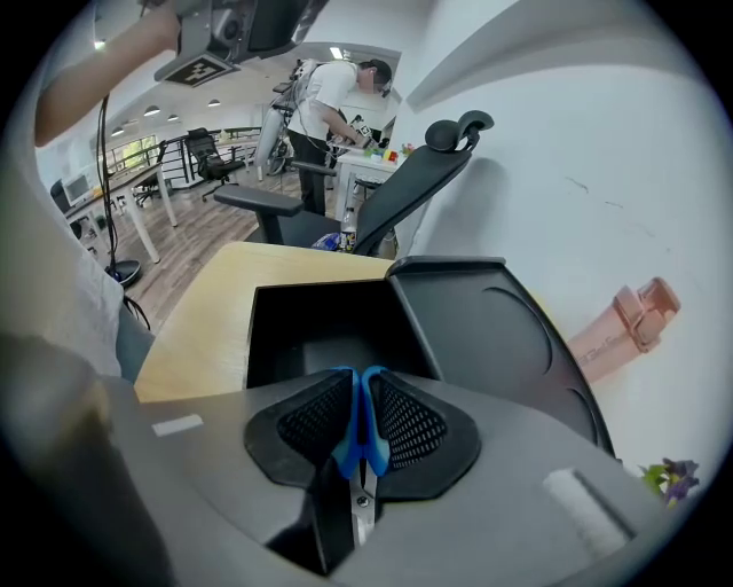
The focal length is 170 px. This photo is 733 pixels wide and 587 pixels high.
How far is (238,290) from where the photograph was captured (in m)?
0.160

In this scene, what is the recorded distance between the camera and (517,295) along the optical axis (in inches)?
5.24

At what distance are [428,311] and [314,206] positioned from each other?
1002 mm

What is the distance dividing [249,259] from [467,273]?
239 mm

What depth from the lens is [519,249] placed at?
37.2 centimetres

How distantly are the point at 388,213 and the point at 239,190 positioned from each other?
41.5 cm

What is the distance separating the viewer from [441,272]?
0.425 feet

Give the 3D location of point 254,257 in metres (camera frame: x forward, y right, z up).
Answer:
(0.192, -0.140, 0.037)

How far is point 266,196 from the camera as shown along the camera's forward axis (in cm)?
35.6

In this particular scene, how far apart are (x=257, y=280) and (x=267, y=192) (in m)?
0.332

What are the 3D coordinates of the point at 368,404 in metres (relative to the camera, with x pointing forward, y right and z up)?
(0.097, 0.001, -0.074)

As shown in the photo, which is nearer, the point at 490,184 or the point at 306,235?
the point at 490,184

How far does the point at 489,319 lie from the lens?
0.111 meters

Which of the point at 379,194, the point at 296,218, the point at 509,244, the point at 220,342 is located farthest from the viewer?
the point at 296,218

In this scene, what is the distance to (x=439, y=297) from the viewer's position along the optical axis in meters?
0.114

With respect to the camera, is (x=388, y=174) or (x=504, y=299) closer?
(x=504, y=299)

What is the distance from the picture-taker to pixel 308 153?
940 millimetres

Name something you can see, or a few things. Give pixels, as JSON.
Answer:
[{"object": "blue handles", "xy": [352, 428]}, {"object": "person", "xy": [337, 98]}]
